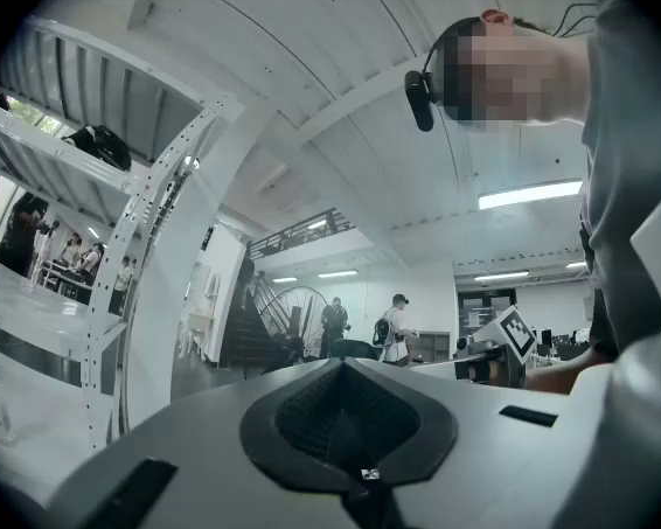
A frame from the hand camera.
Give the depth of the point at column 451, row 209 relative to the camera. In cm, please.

206

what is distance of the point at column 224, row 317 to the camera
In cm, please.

249

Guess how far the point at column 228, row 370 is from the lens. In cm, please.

227

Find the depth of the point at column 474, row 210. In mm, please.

1937

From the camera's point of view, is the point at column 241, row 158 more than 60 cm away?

yes

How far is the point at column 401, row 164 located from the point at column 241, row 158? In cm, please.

151

